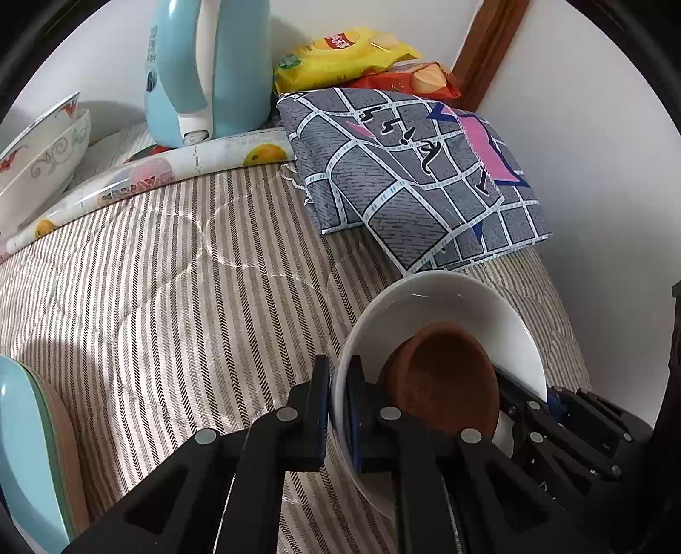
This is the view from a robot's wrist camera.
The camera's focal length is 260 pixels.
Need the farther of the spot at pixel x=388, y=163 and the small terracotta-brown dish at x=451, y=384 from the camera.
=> the spot at pixel x=388, y=163
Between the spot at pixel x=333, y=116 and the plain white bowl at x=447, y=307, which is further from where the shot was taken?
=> the spot at pixel x=333, y=116
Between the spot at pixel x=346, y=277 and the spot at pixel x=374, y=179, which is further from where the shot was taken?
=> the spot at pixel x=346, y=277
